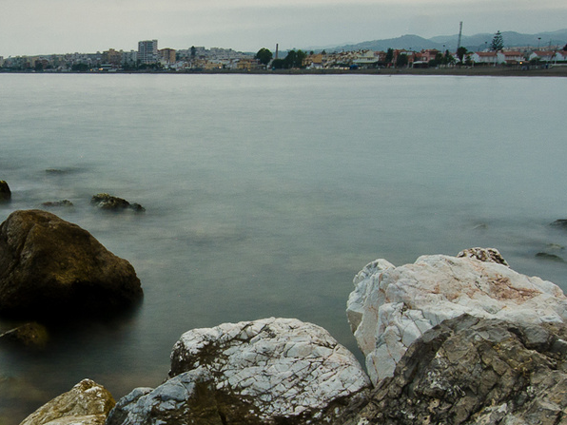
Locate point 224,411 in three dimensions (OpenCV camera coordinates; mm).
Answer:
(-429, 1408, 5278)

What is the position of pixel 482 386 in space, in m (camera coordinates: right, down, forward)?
(0.70, 0.65, 3.00)

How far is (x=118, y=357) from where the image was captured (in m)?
9.31

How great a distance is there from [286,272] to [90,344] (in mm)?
5218

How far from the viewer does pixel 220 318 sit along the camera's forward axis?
11.2 meters

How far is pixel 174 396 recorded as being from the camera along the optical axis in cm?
498

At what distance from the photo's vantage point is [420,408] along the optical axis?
3019 millimetres

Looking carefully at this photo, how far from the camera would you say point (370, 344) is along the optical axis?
7.06m

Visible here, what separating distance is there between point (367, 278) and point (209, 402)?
9.66ft

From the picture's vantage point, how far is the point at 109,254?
10.6 m

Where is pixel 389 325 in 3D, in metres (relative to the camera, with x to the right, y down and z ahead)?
(0.81, 0.95, 6.54)

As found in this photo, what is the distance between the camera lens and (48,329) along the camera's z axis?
967cm

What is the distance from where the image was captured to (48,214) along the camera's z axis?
998 centimetres

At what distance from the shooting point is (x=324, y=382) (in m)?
5.46

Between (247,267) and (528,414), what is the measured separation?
453 inches

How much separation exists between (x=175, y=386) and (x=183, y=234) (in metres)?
11.7
